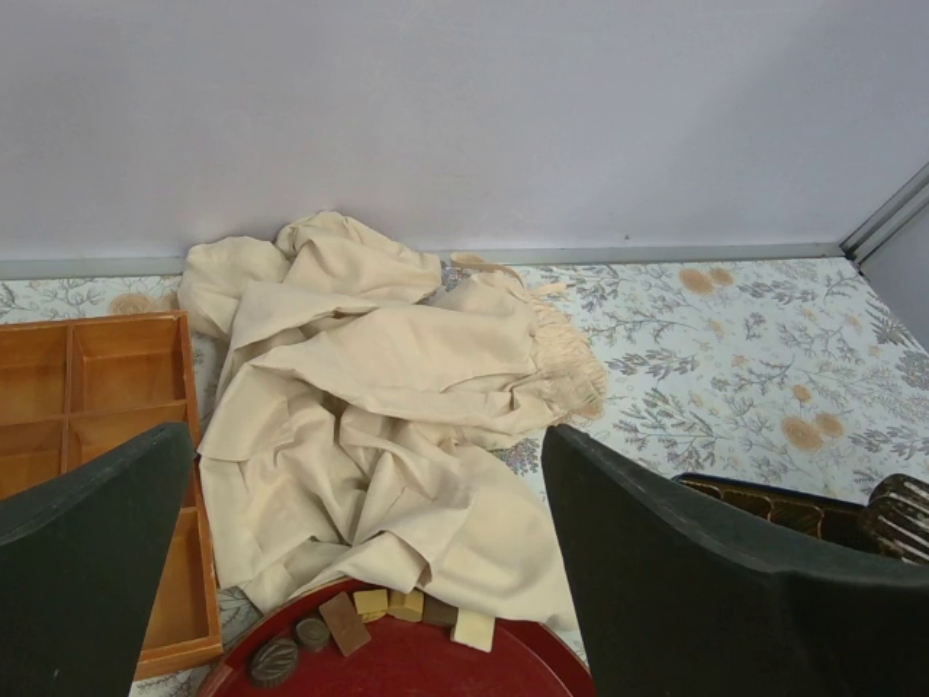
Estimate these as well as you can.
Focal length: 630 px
How far do I shift left or right to line up with the wooden tray located at <7, 402>? (in centimeters) A rough figure will do.
28 centimeters left

How far must the fingertips go to be at the red plate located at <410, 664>? (in centimeters) A rough figure will do.
32 centimeters

How much more forward travel do the fingers need to be level with the wooden tray located at <7, 402>? (in centimeters) A rough figure will do.
20 centimeters

